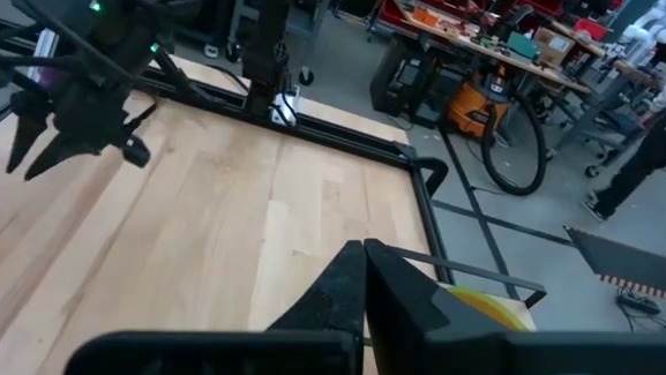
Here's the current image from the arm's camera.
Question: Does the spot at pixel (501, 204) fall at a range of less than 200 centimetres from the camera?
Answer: No

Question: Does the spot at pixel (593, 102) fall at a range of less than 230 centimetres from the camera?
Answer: No

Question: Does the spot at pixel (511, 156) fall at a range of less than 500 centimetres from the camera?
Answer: Yes

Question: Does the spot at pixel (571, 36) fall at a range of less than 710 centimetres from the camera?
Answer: Yes

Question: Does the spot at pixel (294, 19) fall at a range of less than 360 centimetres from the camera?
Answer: Yes

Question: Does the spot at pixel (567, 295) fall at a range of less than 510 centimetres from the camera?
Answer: Yes

